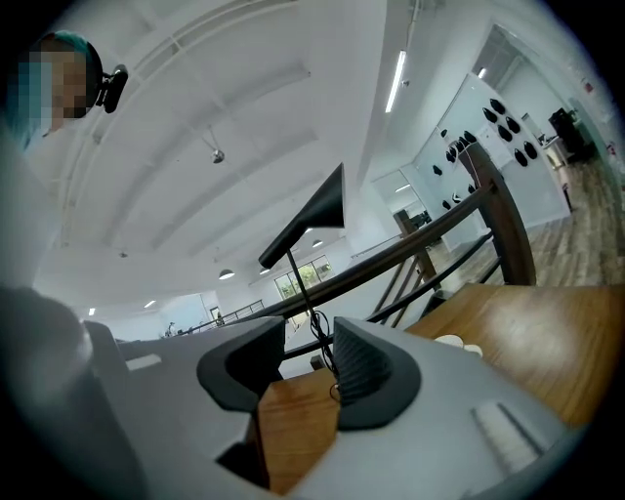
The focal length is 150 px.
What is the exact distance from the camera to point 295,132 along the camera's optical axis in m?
2.649

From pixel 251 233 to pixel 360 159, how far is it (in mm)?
4779

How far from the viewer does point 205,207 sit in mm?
3279

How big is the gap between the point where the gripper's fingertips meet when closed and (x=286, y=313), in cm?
54.3

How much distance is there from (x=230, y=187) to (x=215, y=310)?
18.012 ft

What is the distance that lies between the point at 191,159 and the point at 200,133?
0.556 metres

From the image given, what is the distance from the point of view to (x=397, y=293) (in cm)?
188.0

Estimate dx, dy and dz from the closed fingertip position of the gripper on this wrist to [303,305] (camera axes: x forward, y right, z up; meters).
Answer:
(0.477, -0.017, -0.189)

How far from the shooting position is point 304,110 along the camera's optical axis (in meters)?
2.242

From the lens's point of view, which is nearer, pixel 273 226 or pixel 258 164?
pixel 258 164

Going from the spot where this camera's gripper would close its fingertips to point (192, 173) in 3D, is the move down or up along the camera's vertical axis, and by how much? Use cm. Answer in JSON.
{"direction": "up", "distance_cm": 148.7}

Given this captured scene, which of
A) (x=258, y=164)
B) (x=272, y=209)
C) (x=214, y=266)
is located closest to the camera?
(x=258, y=164)

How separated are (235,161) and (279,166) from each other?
1.108 metres

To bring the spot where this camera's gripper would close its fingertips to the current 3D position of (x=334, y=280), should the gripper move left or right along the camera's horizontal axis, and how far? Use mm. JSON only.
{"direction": "right", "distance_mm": 110}

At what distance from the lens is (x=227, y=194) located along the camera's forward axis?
10.903 feet

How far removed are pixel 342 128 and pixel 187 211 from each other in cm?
381.9

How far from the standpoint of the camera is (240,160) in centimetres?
269.3

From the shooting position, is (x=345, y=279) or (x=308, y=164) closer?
(x=345, y=279)

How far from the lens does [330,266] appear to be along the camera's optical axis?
8065mm

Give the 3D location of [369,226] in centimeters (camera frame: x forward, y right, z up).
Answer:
(383.7, 165.1, 55.1)

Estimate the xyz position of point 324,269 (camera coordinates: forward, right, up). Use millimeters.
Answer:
(8118, 875, -1265)

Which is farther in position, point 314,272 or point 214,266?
point 314,272

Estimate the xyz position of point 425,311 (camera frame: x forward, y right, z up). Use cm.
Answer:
(168.2, 164.9, -91.9)

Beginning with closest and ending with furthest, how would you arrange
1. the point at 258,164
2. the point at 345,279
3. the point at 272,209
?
the point at 345,279
the point at 258,164
the point at 272,209

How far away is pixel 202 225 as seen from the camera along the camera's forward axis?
149.02 inches

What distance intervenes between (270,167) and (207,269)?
200.59 inches

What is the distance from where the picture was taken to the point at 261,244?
6.549 meters
